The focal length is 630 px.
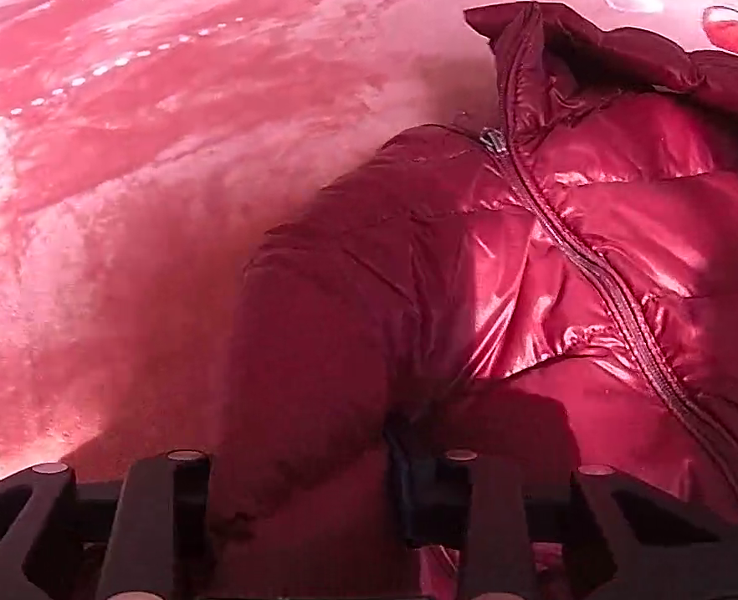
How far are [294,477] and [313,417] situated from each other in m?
0.012

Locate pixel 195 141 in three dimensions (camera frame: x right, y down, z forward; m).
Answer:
(-0.082, -0.075, 0.281)

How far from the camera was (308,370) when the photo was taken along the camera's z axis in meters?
0.113

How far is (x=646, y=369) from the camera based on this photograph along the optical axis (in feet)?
0.446

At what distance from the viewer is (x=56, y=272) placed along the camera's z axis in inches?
8.88

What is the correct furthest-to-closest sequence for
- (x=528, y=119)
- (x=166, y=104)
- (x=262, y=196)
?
(x=166, y=104) → (x=262, y=196) → (x=528, y=119)

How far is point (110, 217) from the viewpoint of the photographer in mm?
245

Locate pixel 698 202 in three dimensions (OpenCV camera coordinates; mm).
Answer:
(92, -26, 153)

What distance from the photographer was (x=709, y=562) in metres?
0.063

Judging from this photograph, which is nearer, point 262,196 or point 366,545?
point 366,545

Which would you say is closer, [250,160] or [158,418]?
[158,418]

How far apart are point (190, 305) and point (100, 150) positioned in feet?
0.451

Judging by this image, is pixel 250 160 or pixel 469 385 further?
pixel 250 160

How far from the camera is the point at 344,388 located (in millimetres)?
113

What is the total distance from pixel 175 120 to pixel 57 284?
11.8cm

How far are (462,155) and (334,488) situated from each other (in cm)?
8.9

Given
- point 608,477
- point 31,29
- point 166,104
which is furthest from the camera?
point 31,29

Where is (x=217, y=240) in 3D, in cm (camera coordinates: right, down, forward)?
(-5.7, -2.2, 22.7)

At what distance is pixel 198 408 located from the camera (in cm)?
17.5

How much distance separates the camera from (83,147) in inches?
11.52

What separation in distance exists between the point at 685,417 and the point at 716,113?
100 mm

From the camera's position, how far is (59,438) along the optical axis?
0.560ft

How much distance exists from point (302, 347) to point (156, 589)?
60mm
